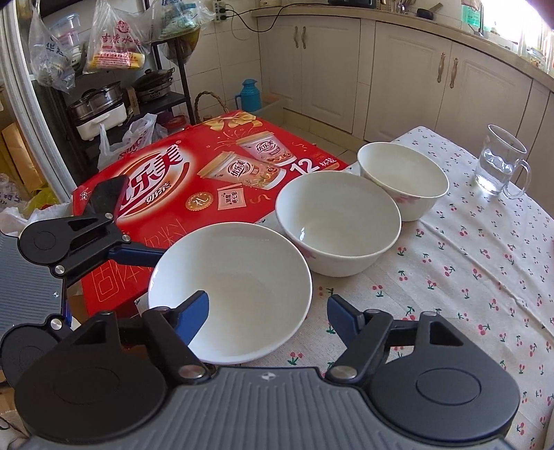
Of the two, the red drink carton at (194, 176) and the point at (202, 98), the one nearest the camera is the red drink carton at (194, 176).
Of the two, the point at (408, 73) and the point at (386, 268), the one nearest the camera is the point at (386, 268).
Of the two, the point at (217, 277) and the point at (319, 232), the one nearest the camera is the point at (217, 277).
